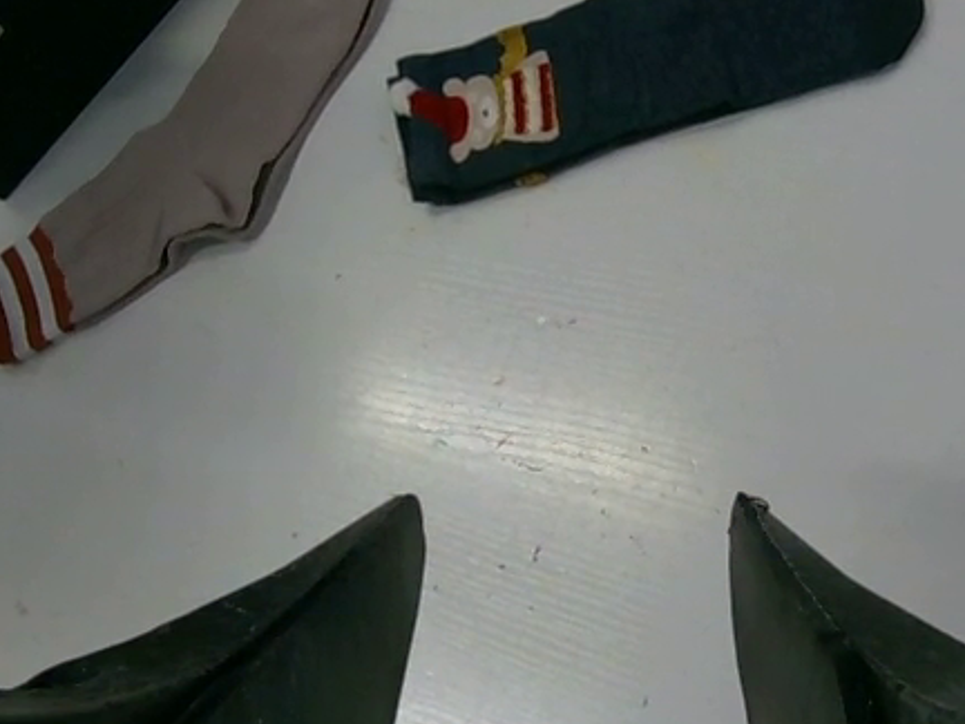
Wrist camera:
Suppose the image is cut down the middle and the two halves trade places. Would the navy sock at [675, 50] then sit in the left-hand half? Answer: Yes.
Which way should the navy sock at [675, 50] slide to get closer to the centre of the photo, left or right? Answer: Left.
Suppose the gripper picks items starting from the bottom of the frame and working up. Which of the navy sock at [675, 50] or the dusty-pink sock at [206, 162] does it pick first? Answer: The dusty-pink sock.
